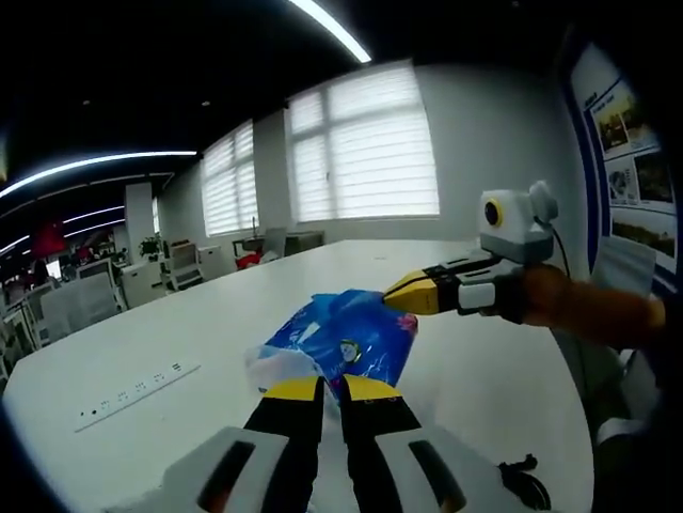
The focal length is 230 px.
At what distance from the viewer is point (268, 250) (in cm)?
234.9

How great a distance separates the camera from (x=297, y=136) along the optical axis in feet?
8.061

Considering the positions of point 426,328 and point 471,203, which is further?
point 471,203

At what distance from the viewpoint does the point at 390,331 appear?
0.155 m

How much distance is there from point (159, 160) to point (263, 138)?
296.9 centimetres

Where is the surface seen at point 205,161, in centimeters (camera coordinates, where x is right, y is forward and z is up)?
(-268.9, 365.7, 220.2)

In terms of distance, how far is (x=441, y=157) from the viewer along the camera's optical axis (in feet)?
5.558

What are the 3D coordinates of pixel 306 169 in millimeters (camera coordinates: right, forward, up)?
(-368, 2506, 1203)

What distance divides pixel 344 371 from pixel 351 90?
9.009ft

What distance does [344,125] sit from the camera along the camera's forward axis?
2120mm

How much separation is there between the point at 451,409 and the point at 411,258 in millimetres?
852

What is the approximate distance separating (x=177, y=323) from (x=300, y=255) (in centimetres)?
85.5

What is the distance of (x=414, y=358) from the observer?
0.308 m

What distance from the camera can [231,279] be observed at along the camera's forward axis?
87.6 centimetres

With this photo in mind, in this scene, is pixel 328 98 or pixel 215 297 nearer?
pixel 215 297

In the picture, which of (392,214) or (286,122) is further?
(286,122)

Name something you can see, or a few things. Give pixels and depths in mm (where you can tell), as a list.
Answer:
- cable [523,476]
- white table [192,331]: 431 mm
- white power strip [133,390]
- blue plastic bag [347,337]: 142 mm

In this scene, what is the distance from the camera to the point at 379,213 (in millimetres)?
2193
